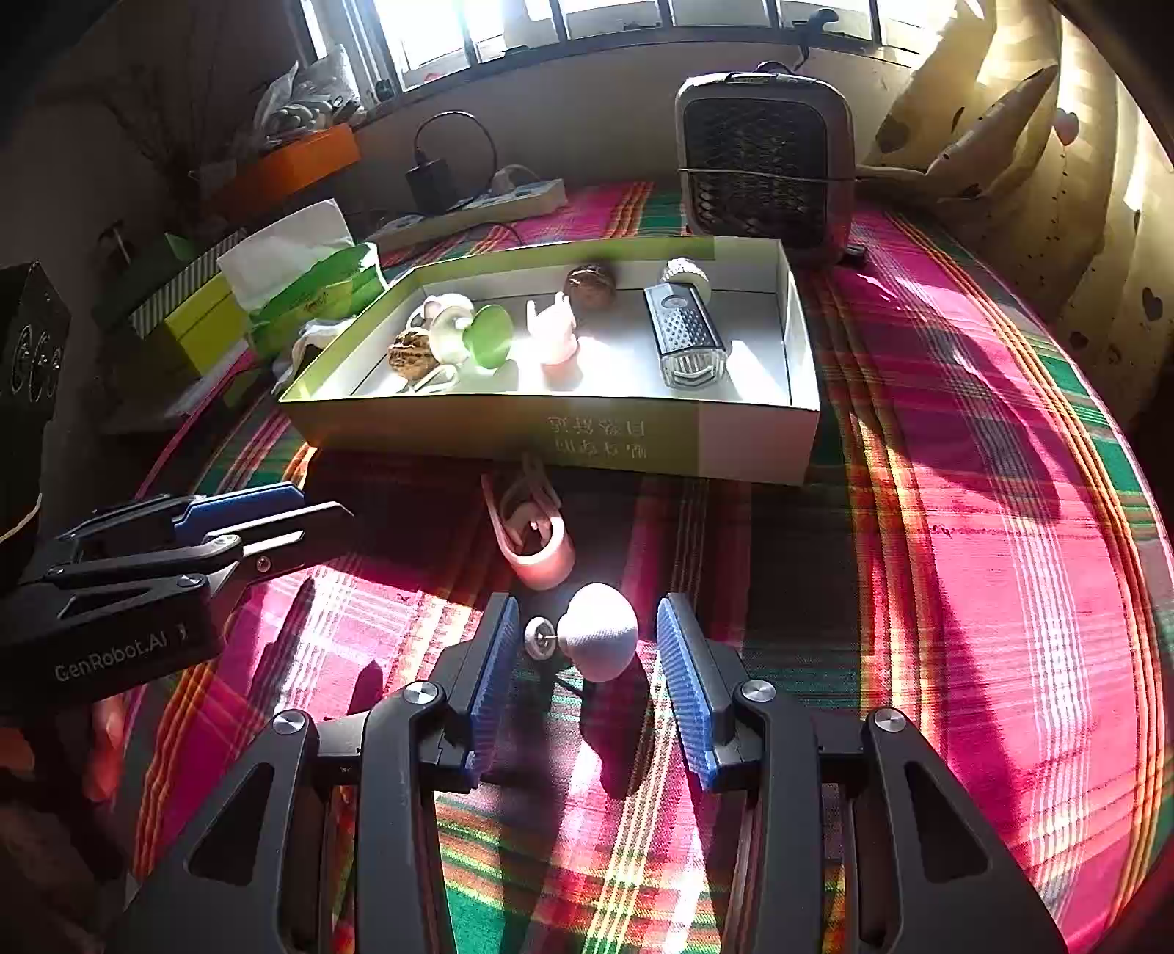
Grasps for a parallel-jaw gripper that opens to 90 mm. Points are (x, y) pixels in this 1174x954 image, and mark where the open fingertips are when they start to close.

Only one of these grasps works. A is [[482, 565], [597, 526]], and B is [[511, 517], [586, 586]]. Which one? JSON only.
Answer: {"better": "A", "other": "finger_hits_object"}

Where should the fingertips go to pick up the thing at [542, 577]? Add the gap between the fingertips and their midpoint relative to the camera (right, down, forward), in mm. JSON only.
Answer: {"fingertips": [[484, 555], [587, 514]], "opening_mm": 37, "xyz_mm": [-16, 14, 149]}

